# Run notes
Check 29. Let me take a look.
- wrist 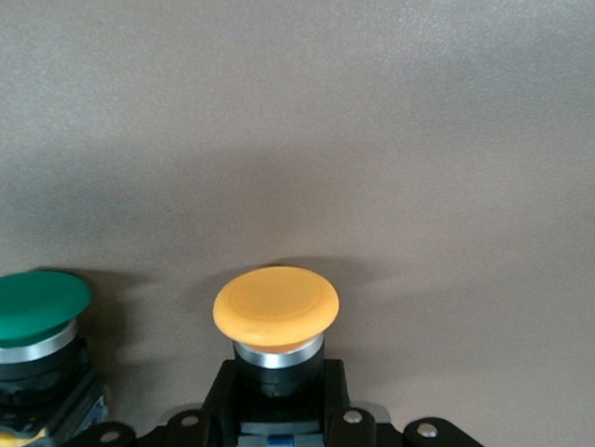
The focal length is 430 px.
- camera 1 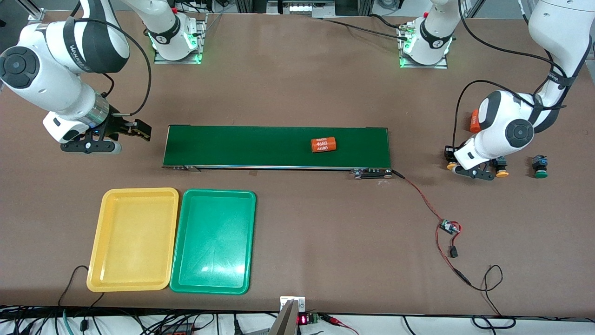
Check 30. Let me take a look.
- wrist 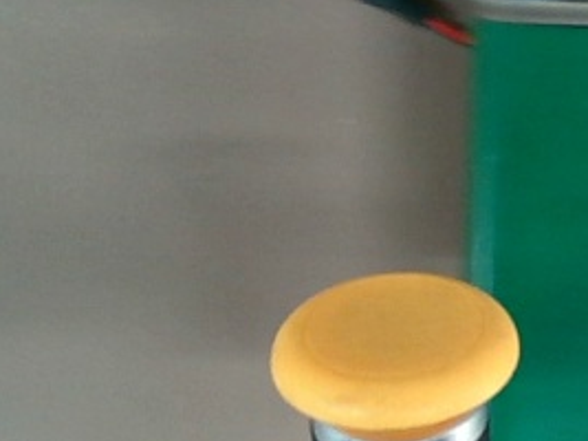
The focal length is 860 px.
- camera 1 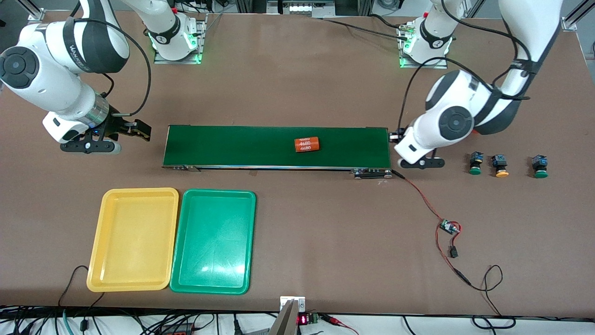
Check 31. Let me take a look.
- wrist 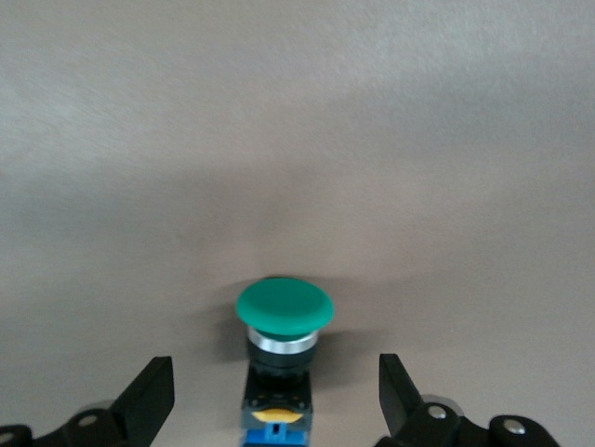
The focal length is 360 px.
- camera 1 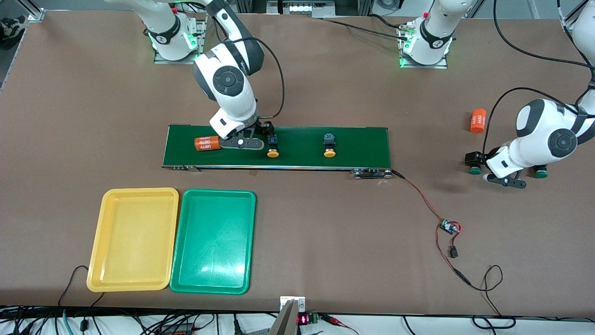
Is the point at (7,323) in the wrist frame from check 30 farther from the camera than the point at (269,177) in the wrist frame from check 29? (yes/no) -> Yes
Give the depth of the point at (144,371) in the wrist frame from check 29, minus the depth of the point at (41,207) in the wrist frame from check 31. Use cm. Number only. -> 2.6
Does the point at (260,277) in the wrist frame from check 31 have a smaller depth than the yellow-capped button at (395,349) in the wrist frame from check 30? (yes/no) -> No
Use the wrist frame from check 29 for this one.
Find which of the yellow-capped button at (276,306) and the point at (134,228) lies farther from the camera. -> point at (134,228)
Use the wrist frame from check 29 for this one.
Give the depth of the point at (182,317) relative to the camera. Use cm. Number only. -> 16.3
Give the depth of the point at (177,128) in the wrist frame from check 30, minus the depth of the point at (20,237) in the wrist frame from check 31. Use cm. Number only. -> 14.3
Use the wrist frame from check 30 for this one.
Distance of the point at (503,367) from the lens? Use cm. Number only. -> 12.8
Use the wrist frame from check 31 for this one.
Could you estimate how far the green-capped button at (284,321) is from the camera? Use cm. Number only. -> 13.4
